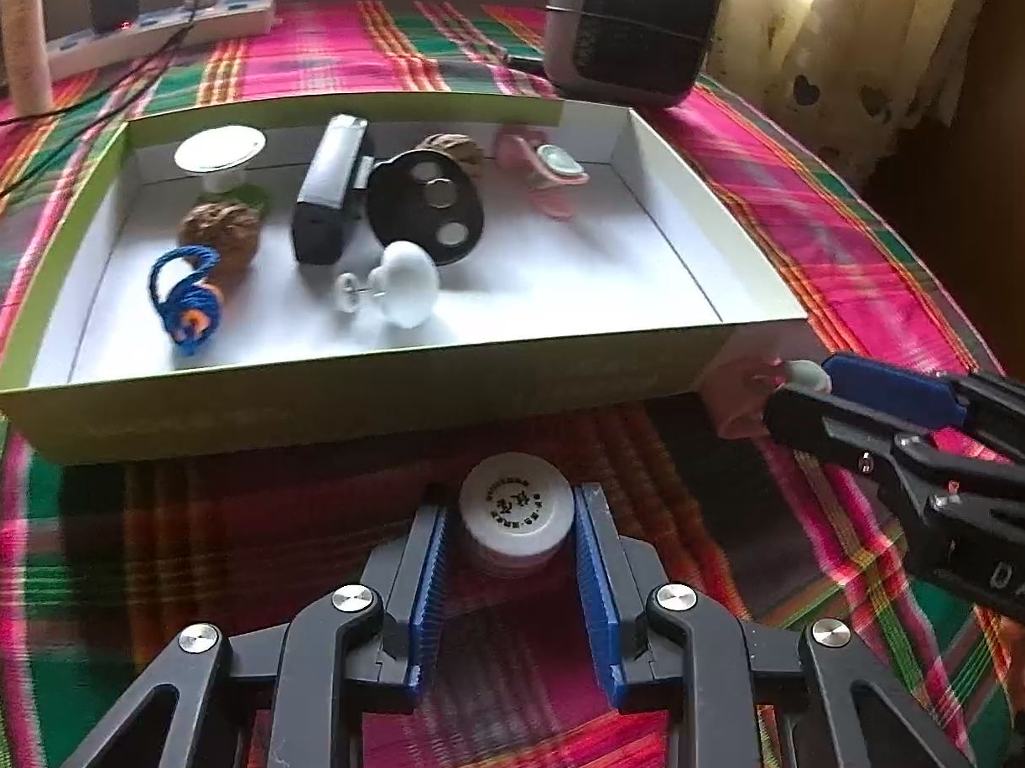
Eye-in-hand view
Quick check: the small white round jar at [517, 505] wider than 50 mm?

Nope

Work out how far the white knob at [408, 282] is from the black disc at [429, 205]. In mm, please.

Approx. 39 mm

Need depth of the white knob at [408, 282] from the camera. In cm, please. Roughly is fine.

Approx. 15 cm

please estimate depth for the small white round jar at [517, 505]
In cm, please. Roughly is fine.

Approx. 11 cm

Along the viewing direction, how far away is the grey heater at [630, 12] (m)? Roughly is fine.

Approx. 0.27 m

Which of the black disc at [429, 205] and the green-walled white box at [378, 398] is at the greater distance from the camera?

The black disc

